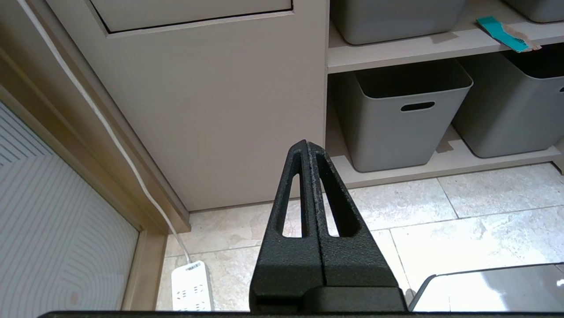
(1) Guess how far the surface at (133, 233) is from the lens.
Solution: 29.3 in.
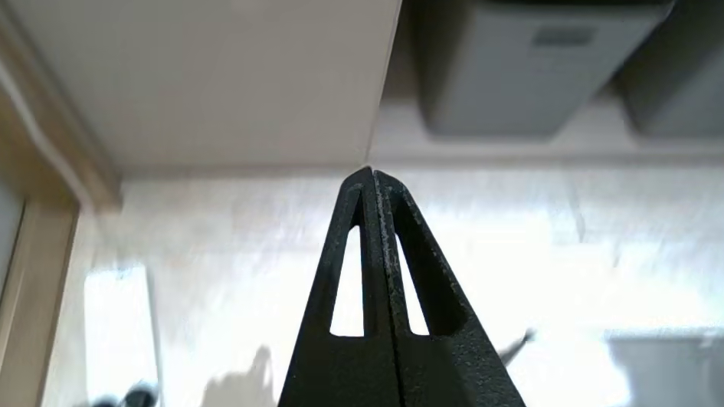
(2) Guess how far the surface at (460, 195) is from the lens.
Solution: 35.3 in.
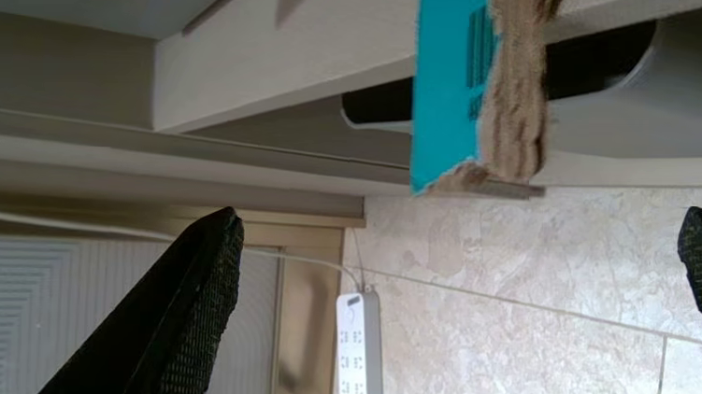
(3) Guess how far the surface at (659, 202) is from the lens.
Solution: 22.9 in.
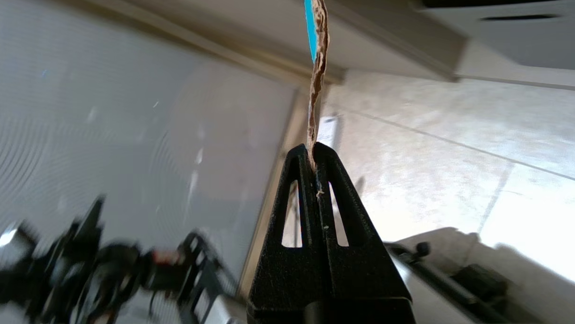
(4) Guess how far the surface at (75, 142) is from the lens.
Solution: 31.7 in.
